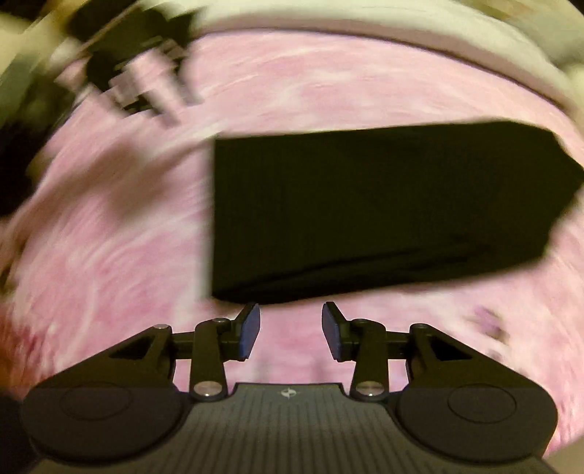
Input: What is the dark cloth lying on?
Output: The dark cloth is lying on a pink fabric with a floral pattern.
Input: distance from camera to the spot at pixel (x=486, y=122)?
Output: ~395 millimeters
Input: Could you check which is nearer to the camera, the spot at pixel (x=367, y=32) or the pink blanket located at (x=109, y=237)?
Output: The pink blanket located at (x=109, y=237)
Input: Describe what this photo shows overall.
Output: A black gripper at the bottom of the view points toward a piece of dark cloth lying on a pink floral bed covering. The background is blurry, with a pale rounded edge at the top and dark shapes at the upper left.
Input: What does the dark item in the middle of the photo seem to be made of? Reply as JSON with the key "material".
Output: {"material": "fabric"}
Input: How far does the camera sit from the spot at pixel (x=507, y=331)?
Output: ~211 millimeters
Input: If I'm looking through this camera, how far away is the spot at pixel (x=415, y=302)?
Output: ~230 millimeters
